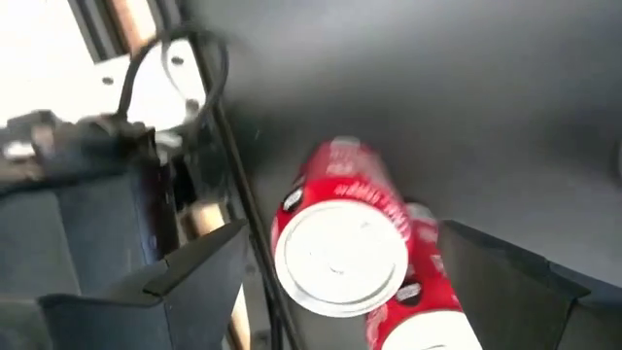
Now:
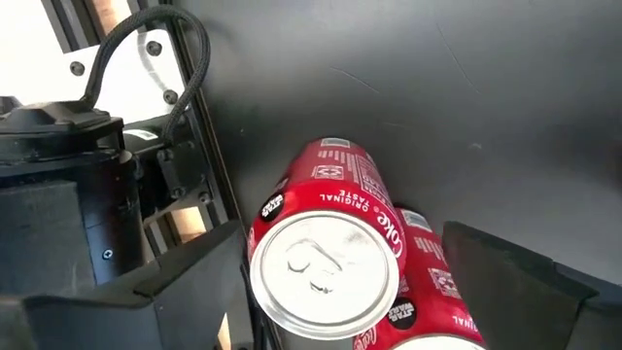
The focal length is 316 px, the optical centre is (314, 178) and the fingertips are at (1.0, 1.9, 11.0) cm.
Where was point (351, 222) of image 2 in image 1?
[363, 212]
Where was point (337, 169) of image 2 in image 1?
[349, 166]
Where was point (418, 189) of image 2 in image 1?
[422, 183]
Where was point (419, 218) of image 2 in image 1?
[424, 209]
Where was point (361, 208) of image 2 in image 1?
[371, 200]
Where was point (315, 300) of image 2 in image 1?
[332, 281]
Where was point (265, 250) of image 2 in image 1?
[288, 238]
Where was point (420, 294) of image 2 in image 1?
[425, 276]
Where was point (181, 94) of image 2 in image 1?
[202, 104]
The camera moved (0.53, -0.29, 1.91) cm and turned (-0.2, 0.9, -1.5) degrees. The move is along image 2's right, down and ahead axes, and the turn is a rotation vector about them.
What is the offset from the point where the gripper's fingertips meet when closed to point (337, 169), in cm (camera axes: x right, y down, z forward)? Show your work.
In image 1: (349, 166)
Lens distortion: small
Without the rotation = (349, 166) rotated by (0.2, -0.9, 1.5) degrees = (344, 166)
Parallax in x = 344 − 337 = 7 px, too small to triangulate
Depth by eye ≈ 15.0 cm
Right of the camera = (x − centre x) × depth / focal length = (337 − 314) × 15.0 / 316 = 1.1 cm
Down from the camera = (y − centre y) × depth / focal length = (169 − 178) × 15.0 / 316 = -0.4 cm
From the fingertips = (right, down, depth) − fingertips = (1.1, -0.4, 15.0) − (1.0, 1.9, 11.0) = (0.1, -2.3, 4.0) cm
Would the fingertips close on that exact spot? no
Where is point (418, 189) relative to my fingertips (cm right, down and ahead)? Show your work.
In image 1: (422, 183)
Lens distortion: small
Without the rotation = (422, 183) rotated by (0.2, -0.9, 1.5) degrees = (416, 185)
Parallax in y = 185 − 189 = -4 px, too small to triangulate
Depth by eye ≈ 23.4 cm
Right of the camera = (x − centre x) × depth / focal length = (418 − 314) × 23.4 / 316 = 7.7 cm
Down from the camera = (y − centre y) × depth / focal length = (189 − 178) × 23.4 / 316 = 0.8 cm
From the fingertips = (right, down, depth) − fingertips = (7.7, 0.8, 23.4) − (1.0, 1.9, 11.0) = (6.7, -1.1, 12.4) cm
Would the fingertips close on that exact spot? no
